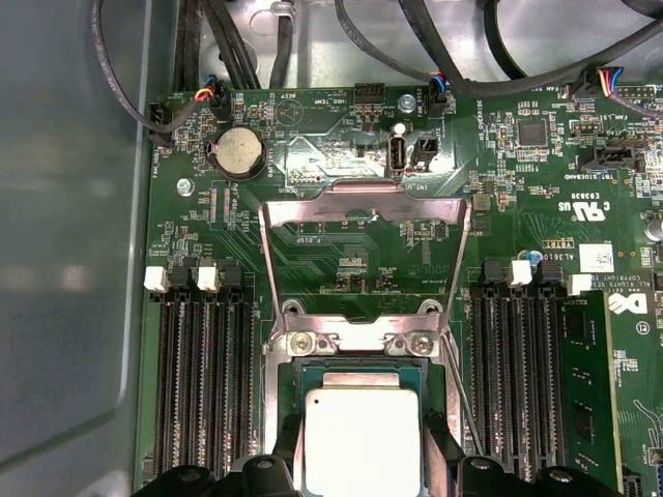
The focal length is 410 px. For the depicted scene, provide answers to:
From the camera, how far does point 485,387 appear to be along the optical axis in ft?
0.52

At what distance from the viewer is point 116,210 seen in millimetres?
158

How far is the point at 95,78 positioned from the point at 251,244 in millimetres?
82

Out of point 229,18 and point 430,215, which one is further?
point 229,18

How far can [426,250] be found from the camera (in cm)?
16.7

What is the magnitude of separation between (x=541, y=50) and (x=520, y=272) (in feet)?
0.38

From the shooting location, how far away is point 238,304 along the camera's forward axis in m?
0.16

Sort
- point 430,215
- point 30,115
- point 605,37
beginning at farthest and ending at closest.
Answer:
point 605,37, point 430,215, point 30,115

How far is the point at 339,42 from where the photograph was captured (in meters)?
0.20

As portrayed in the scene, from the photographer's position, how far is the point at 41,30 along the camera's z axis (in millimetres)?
120

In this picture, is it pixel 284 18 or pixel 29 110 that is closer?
pixel 29 110

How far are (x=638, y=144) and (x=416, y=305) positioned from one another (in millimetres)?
113

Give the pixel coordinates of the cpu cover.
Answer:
[363,203]

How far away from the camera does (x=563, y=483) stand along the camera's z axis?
9.4cm

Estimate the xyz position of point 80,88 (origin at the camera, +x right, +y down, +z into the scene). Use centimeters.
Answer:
(-8.4, -5.6, 13.6)

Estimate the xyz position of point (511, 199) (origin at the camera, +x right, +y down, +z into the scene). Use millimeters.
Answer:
(74, -23, 168)

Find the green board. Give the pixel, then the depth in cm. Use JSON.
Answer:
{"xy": [518, 207], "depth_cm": 16.7}

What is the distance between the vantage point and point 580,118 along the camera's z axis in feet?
0.56

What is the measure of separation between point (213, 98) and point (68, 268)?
82mm
